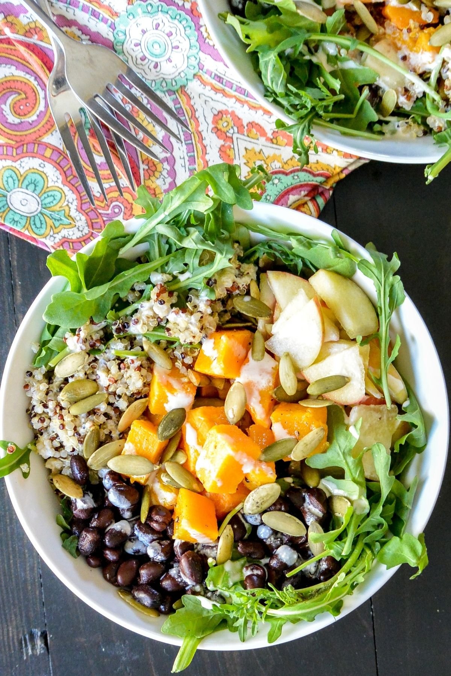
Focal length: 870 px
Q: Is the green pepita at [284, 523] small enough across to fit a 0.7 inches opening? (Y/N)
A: Y.
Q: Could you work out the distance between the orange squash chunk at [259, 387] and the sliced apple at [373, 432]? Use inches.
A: 1.7
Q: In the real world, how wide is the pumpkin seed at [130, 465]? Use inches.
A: 0.3
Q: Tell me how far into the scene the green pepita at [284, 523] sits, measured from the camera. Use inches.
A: 12.2
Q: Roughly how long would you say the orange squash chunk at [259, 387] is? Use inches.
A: 1.1
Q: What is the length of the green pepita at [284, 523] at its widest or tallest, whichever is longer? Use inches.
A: 0.7
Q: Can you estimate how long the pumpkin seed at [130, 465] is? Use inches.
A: 0.7
